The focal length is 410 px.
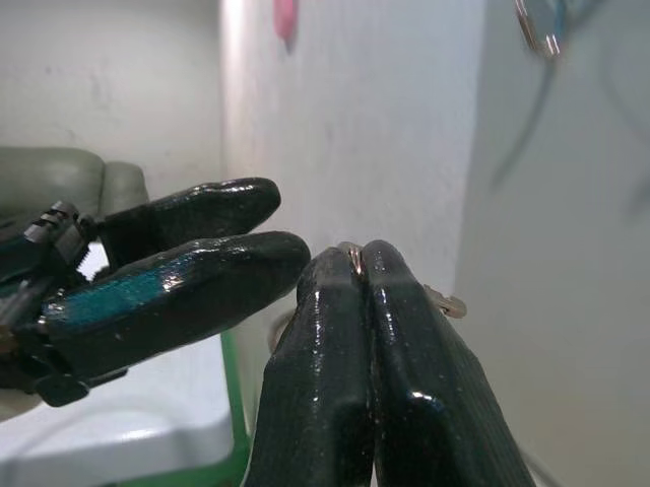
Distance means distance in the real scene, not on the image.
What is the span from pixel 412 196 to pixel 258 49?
1.984 ft

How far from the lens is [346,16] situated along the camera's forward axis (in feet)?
1.187

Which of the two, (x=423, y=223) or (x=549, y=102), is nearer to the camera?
(x=549, y=102)

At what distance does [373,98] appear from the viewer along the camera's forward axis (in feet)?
1.066

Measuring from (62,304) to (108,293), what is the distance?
0.038ft

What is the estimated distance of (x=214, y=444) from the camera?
1.285ft

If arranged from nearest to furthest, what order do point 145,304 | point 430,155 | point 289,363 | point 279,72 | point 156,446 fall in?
point 289,363, point 145,304, point 430,155, point 156,446, point 279,72

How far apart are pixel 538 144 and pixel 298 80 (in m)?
0.405

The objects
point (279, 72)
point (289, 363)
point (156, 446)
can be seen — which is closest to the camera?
point (289, 363)

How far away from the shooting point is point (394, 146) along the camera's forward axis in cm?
30.1

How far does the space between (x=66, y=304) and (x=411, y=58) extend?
24.4 centimetres

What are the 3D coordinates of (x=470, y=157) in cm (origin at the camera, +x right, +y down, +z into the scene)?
(8.1, -4.5, 22.4)

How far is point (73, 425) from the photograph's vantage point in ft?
1.271

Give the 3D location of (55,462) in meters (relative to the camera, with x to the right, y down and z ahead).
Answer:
(-0.229, 0.191, 0.351)

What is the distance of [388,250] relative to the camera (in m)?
0.092

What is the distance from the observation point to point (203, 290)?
4.27 inches

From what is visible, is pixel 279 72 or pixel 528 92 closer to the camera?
pixel 528 92

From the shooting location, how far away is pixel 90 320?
104mm

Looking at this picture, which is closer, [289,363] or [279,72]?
[289,363]

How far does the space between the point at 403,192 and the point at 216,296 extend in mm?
211

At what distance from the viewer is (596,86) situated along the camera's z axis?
148mm

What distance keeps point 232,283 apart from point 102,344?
37 millimetres

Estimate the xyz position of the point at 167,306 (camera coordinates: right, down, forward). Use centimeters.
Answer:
(-4.1, 1.8, 10.7)
